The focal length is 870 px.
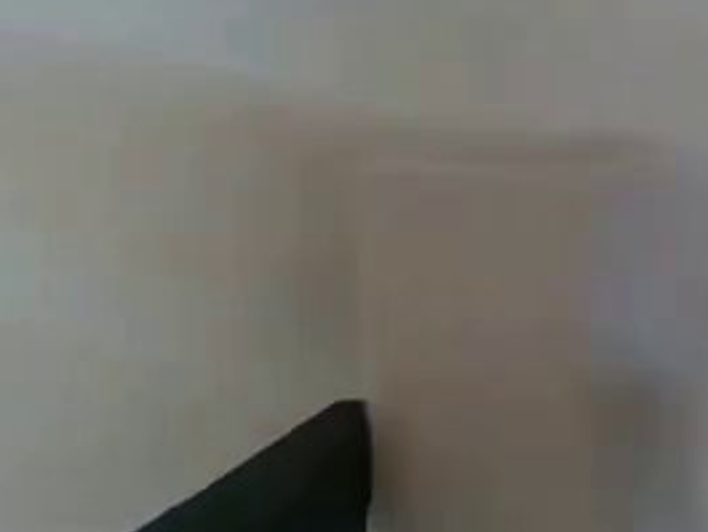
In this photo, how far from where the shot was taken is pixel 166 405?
0.424 ft

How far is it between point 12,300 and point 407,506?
0.204ft

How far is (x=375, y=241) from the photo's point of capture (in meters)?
0.12

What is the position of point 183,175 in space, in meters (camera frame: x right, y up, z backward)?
(-0.022, 0.012, -0.121)

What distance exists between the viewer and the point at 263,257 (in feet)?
0.41

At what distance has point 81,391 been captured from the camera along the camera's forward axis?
5.09 inches

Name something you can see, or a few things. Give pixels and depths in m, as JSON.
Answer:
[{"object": "small tan block", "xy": [503, 300], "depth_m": 0.120}]

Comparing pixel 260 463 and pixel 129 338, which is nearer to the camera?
pixel 260 463

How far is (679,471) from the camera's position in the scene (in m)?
0.13

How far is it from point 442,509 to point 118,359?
0.05 meters

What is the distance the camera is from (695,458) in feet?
0.42

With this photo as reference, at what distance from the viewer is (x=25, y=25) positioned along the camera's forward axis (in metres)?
0.12

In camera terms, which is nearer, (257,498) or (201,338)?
(257,498)

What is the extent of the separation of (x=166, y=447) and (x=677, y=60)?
3.57 inches

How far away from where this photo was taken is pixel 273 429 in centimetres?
13.0

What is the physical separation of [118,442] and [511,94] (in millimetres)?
75

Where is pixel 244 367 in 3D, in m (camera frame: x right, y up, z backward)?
(-0.015, -0.015, -0.128)
